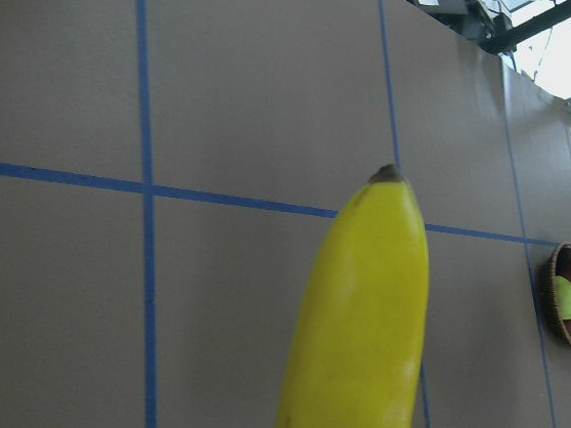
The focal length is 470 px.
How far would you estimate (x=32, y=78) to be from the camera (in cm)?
40.0

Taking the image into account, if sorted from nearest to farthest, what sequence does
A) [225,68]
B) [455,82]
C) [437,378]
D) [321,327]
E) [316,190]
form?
[321,327]
[225,68]
[316,190]
[437,378]
[455,82]

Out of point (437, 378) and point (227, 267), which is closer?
point (227, 267)

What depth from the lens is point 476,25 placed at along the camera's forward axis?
1143mm

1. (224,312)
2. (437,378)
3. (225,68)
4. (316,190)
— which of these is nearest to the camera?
(224,312)

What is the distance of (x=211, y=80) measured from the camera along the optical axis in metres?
0.519

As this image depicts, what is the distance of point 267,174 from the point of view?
54.4 cm

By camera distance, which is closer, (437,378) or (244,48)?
(244,48)

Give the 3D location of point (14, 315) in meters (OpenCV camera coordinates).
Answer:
(-0.203, 0.076, 0.357)

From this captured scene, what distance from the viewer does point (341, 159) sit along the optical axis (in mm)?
632

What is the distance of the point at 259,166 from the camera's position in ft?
1.767

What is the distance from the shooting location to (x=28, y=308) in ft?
1.191

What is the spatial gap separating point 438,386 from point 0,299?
568 mm

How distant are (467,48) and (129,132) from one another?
29.63 inches

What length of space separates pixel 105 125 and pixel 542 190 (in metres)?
0.965

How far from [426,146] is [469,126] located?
0.553 ft

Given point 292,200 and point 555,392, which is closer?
point 292,200

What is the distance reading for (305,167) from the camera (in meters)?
0.585

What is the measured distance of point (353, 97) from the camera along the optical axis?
26.54 inches

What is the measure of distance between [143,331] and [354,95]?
43.6 centimetres

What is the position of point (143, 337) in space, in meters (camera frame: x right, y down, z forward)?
(-0.124, 0.108, 0.415)

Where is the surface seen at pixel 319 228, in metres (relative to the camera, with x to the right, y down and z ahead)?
(0.042, 0.018, 0.581)

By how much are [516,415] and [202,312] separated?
2.080 ft
